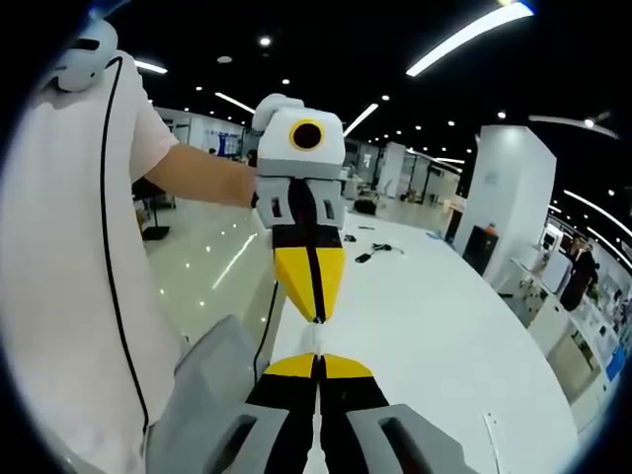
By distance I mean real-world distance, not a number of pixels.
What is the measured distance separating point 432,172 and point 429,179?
27.5 cm

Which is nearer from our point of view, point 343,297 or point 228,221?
point 343,297

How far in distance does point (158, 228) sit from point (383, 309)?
143.89 inches

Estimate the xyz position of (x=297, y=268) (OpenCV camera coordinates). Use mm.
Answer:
(-14, 9, 153)

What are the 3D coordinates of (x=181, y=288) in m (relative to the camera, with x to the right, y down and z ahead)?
(-1.569, 0.387, 2.037)

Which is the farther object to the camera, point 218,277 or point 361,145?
point 361,145

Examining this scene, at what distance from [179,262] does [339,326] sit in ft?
8.969

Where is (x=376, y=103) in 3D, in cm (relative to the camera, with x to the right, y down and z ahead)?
(130.6, -331.3, 351.6)

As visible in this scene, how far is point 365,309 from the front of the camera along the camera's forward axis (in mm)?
679

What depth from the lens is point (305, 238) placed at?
16.9 centimetres

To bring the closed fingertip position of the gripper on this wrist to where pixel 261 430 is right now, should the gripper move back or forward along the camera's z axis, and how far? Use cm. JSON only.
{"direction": "back", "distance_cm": 8.4}

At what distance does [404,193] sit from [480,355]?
22.897ft

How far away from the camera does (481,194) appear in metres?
2.364

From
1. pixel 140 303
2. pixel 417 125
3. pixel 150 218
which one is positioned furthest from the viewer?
pixel 417 125

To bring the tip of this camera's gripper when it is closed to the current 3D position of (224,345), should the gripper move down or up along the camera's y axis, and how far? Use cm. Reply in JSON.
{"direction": "down", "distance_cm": 11.7}

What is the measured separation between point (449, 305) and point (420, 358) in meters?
0.383

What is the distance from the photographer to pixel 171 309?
68.09 inches

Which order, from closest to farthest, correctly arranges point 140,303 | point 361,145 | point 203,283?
1. point 140,303
2. point 203,283
3. point 361,145

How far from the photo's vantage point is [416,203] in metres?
6.388

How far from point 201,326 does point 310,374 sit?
2.037 metres

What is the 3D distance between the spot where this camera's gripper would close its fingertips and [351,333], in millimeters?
488

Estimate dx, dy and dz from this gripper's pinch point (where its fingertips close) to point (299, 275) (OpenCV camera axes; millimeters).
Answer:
(-24, -41, 23)

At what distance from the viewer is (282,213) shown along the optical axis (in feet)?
0.576

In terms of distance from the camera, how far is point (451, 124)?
293.9 cm

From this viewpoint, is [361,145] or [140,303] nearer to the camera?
[140,303]

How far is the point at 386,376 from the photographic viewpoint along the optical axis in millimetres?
446

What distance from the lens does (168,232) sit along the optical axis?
3117 mm
